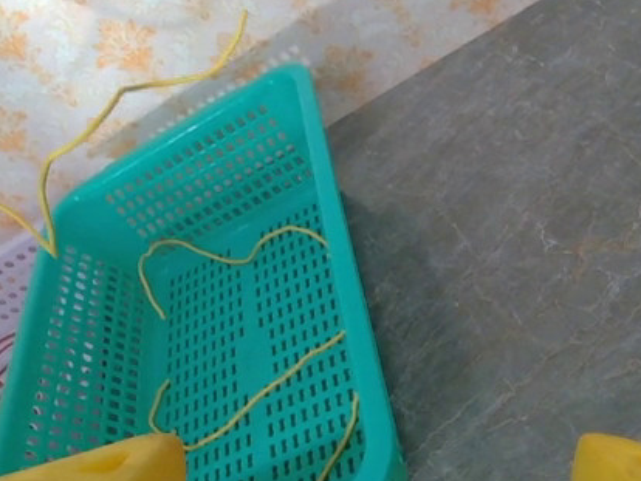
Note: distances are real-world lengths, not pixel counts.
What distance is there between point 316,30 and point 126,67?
0.166 metres

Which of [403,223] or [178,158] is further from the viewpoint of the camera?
[178,158]

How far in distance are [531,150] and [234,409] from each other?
0.288 meters

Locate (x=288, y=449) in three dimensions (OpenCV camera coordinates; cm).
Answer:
(-2.0, 13.7, 40.0)

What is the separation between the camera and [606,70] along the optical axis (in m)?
0.442

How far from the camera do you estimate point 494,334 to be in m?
0.371

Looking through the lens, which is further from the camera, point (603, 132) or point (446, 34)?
point (446, 34)

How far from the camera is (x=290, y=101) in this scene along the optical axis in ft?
1.596

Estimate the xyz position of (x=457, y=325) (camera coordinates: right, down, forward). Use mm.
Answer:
(90, 55, 389)

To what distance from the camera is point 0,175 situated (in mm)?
591

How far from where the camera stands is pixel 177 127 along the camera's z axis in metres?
0.511

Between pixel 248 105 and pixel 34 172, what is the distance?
0.238 m

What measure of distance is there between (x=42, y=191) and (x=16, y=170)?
0.246ft

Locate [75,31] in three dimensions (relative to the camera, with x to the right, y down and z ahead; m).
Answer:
(-0.197, -0.170, 0.506)

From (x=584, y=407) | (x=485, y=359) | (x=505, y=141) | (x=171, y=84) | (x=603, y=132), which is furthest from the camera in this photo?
(x=171, y=84)

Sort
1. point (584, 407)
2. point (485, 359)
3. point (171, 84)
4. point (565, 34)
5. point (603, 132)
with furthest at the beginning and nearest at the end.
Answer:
point (171, 84)
point (565, 34)
point (603, 132)
point (485, 359)
point (584, 407)

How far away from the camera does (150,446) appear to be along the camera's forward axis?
87 mm

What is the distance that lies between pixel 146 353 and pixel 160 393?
4.4 centimetres

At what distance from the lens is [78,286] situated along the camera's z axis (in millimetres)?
509

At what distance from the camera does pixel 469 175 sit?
45.5cm

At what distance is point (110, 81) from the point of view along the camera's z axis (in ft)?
1.773

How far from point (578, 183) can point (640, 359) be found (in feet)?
0.439

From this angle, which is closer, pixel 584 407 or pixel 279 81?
pixel 584 407
